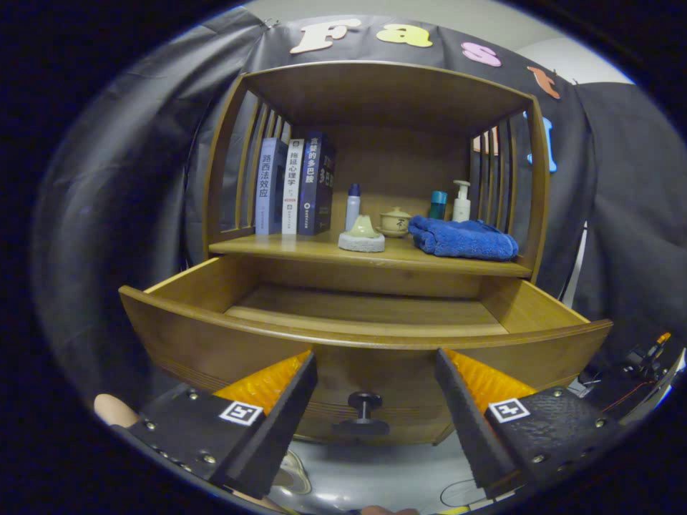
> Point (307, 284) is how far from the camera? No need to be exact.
Roughly 49 cm.
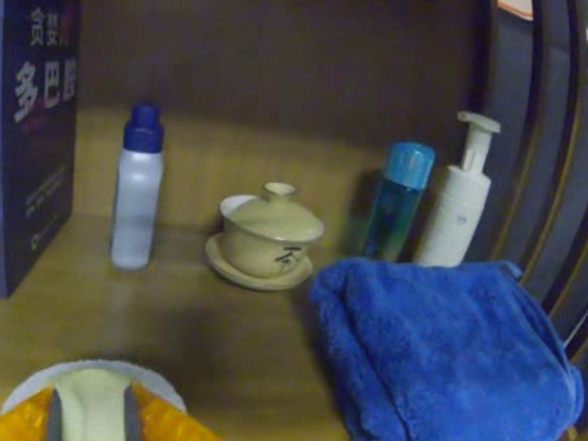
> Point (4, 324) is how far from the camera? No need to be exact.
Roughly 23 cm.
